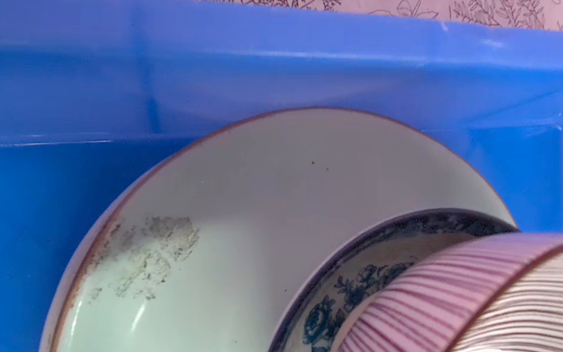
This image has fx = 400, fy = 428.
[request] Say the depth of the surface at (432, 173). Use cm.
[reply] 16.0 centimeters
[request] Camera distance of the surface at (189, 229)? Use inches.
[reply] 5.8 inches
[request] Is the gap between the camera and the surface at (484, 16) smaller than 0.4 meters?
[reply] yes
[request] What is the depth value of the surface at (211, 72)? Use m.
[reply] 0.108 meters
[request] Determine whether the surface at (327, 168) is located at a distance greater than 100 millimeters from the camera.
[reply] yes
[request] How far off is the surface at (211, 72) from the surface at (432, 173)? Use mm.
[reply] 99 millimeters
